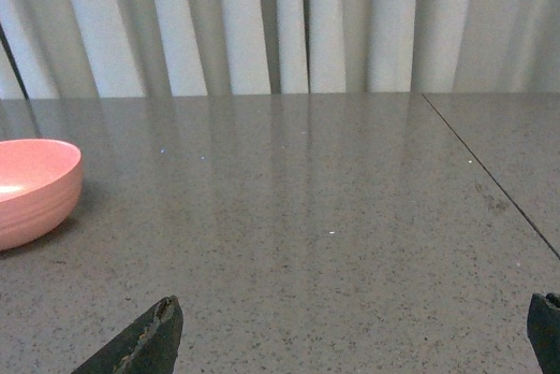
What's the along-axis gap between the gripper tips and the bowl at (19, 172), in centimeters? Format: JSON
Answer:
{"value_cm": 27.7}
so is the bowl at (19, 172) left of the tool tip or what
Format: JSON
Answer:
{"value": true}
